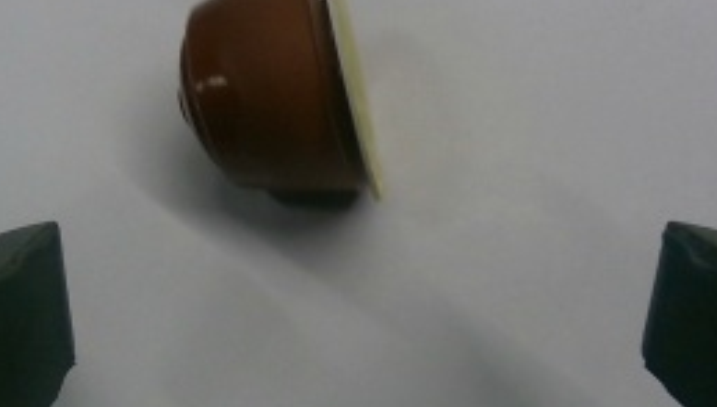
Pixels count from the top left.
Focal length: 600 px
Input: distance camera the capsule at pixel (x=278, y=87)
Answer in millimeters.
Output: 101 mm.
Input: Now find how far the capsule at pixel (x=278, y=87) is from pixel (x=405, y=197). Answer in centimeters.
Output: 4.9 cm.
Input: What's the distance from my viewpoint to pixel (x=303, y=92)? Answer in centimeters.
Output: 10.1 cm.
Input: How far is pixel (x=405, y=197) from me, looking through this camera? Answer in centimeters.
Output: 14.0 cm.
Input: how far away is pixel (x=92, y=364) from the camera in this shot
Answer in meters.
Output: 0.113 m.
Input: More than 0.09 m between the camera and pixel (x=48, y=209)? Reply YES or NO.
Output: YES.
